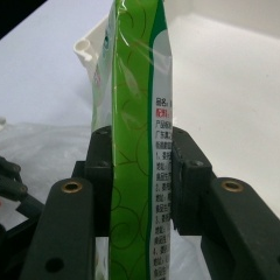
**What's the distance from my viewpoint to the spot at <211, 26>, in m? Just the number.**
0.345

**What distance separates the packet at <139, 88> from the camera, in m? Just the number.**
0.080

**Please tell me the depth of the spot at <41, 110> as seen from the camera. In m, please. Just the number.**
0.347

